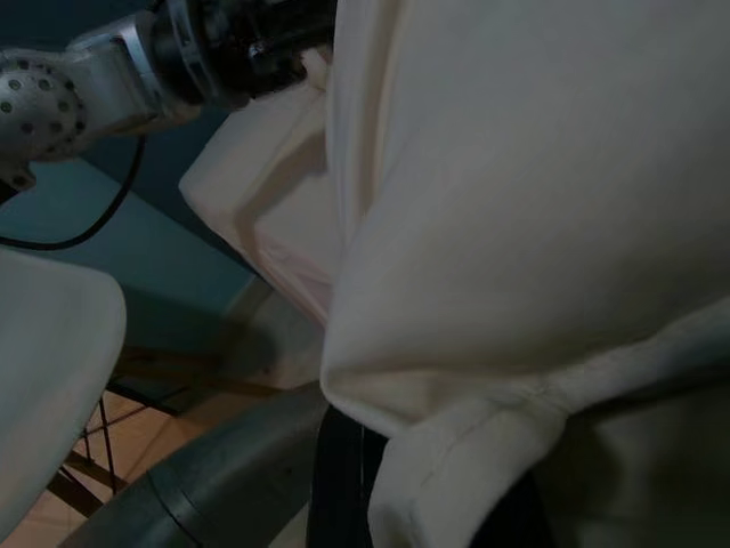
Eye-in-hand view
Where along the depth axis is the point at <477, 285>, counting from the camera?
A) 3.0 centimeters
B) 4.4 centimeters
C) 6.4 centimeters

C) 6.4 centimeters

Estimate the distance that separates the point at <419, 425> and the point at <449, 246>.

2.5 centimeters

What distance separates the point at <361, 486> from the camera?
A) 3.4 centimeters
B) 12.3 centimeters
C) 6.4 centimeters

C) 6.4 centimeters

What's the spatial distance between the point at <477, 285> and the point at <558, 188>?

1.8 centimeters

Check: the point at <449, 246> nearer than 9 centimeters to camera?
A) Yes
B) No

A) Yes

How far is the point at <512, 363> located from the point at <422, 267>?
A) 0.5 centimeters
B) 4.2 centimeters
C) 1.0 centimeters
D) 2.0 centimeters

D) 2.0 centimeters

